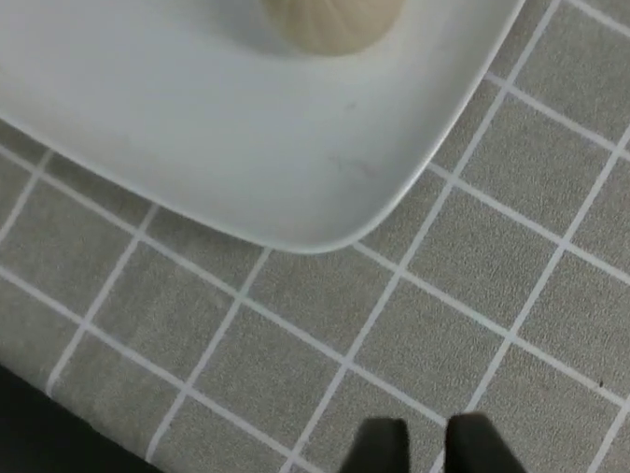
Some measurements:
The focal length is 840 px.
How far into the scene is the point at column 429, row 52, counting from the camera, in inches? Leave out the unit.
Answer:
12.8
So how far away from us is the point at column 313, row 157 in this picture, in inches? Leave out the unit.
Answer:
12.8
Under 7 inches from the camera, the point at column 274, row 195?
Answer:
No.
